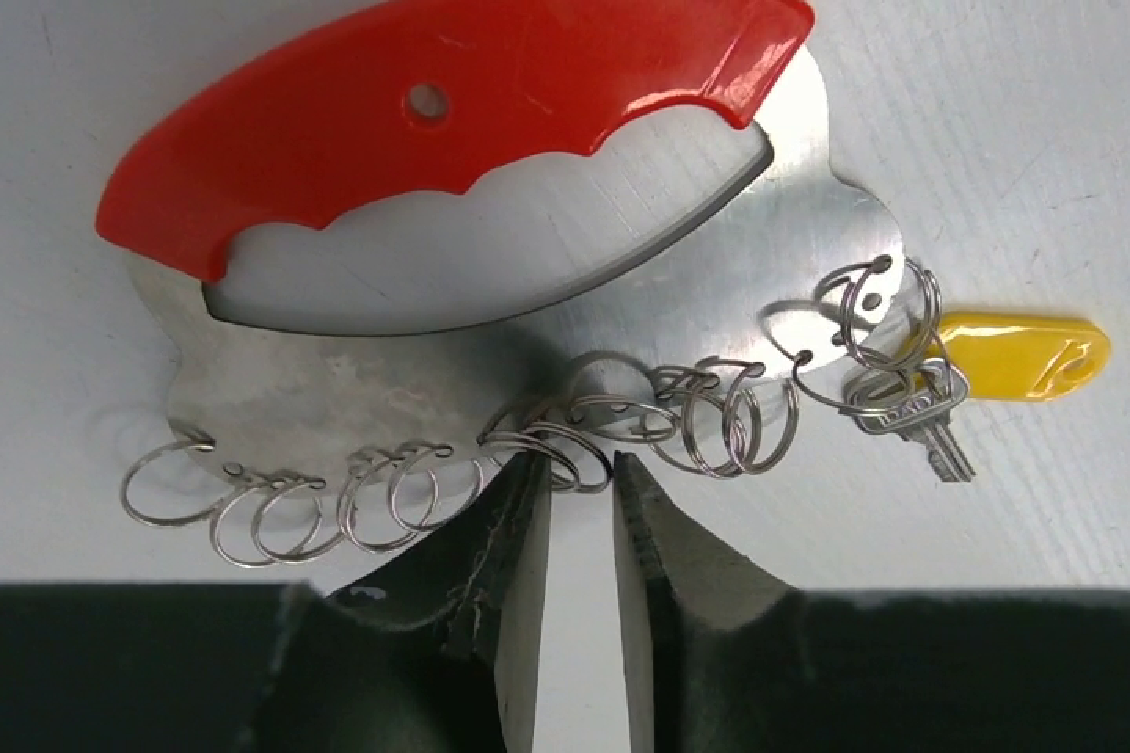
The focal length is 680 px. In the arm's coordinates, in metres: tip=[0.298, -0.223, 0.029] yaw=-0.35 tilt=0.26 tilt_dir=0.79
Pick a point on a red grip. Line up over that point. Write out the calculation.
Red grip: pixel (302, 141)
Where the gripper would land: (577, 449)
Gap right in the picture ≈ -0.042 m
Gap up in the picture ≈ 0.072 m
Picture right, in the arm's axes = (cos(yaw), sin(yaw)) = (cos(-0.35), sin(-0.35)) = (0.939, -0.343)
Picture up, in the arm's axes = (-sin(yaw), cos(yaw)) = (0.343, 0.939)
Move = gap right × picture right + gap up × picture up = -0.042 × (0.939, -0.343) + 0.072 × (0.343, 0.939) = (-0.015, 0.082) m
New position = tip + move = (0.298, -0.223) + (-0.015, 0.082) = (0.283, -0.141) m
Length of the move = √((-0.015)² + 0.082²) = 0.083 m
Already lined up (within 0.02 m)? 0.083 ≥ 0.02, so no
